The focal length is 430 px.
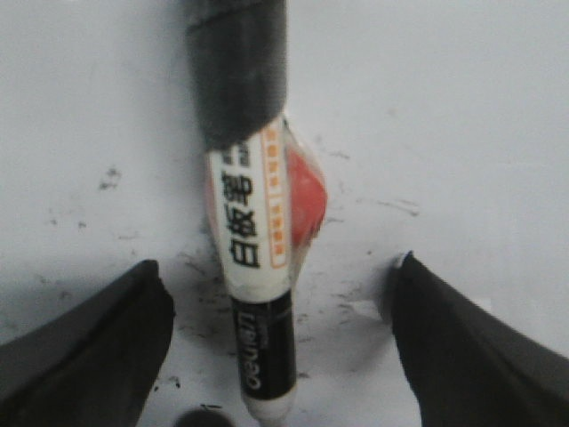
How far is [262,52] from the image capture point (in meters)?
0.08

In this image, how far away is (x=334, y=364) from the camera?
137 millimetres

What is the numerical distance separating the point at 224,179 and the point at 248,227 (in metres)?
0.01

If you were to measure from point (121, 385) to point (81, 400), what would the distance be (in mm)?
16

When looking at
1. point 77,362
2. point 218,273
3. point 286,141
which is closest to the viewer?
point 77,362

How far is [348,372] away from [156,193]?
81 millimetres

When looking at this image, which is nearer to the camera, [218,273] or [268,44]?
[268,44]

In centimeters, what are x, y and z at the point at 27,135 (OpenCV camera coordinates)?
(-6.4, -1.4, 10.9)

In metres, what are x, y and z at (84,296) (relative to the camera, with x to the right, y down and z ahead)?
(-0.058, 0.030, 0.127)

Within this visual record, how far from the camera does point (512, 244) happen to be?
12.2cm

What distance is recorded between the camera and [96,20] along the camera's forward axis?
9.9 centimetres

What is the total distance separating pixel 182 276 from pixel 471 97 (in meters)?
0.09

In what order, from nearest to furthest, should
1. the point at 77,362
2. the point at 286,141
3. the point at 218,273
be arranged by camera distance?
1. the point at 77,362
2. the point at 286,141
3. the point at 218,273

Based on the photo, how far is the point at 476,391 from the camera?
0.08 metres

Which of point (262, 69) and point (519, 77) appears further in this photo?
point (519, 77)

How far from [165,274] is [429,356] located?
7.3 centimetres

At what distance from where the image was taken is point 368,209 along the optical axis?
0.385 ft

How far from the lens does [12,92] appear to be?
0.10 meters

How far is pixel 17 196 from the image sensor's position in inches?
4.54

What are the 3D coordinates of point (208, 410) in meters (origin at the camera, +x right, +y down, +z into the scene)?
(-0.025, 0.071, 0.143)

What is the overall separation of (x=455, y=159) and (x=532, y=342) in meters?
0.05

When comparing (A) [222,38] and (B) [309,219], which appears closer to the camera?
(A) [222,38]

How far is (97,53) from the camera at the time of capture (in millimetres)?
102
